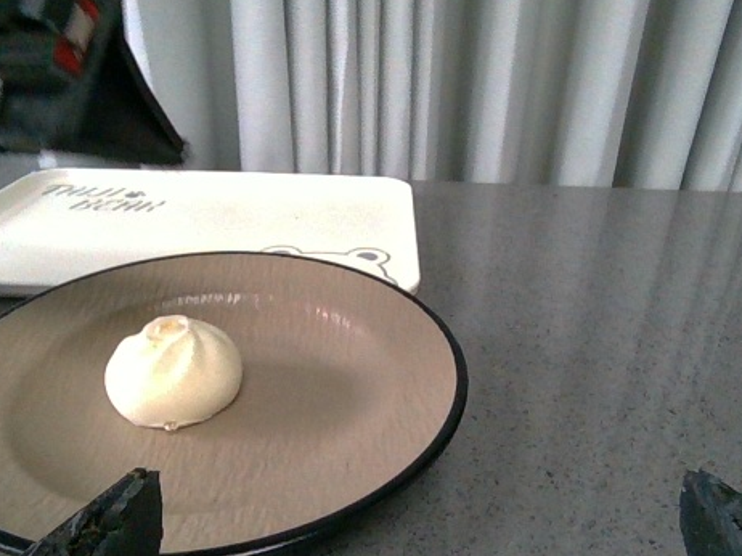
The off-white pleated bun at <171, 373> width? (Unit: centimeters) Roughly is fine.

Looks like 6 cm.

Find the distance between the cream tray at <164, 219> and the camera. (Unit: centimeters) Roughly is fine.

Roughly 57 cm.

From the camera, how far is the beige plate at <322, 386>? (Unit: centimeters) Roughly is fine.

It's about 31 cm away.

